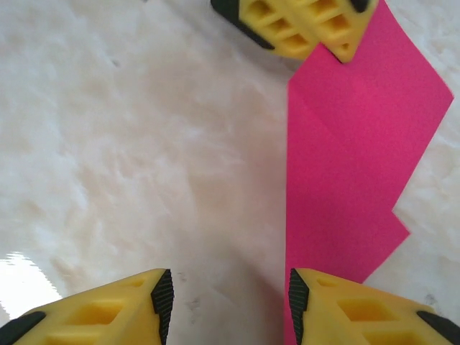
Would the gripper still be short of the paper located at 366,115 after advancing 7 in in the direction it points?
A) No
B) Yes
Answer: A
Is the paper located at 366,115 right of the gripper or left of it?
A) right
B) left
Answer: A
